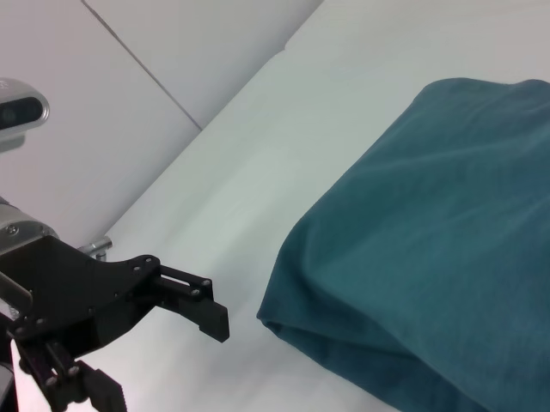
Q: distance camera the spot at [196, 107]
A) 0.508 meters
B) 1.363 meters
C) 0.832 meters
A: C
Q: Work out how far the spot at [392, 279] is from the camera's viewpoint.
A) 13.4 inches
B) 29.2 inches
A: A
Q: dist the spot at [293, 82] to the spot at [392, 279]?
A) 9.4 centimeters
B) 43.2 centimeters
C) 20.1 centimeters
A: B
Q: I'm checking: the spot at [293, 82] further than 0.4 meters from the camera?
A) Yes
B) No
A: A
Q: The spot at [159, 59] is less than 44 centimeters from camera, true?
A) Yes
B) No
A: B
